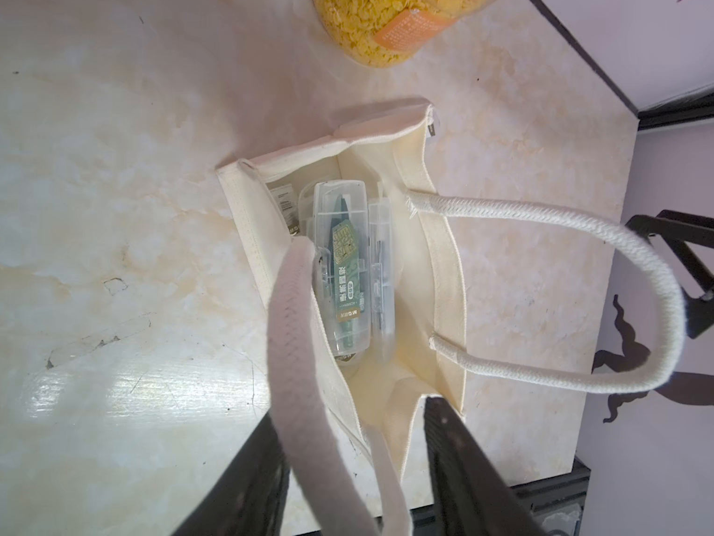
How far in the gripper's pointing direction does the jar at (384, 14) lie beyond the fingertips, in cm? Around 25.3 cm forward.
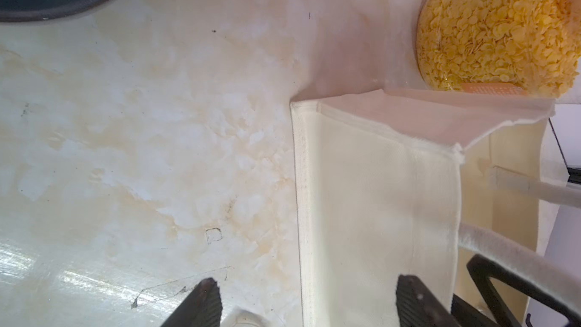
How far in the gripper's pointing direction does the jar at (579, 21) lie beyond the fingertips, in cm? Around 18.7 cm forward.
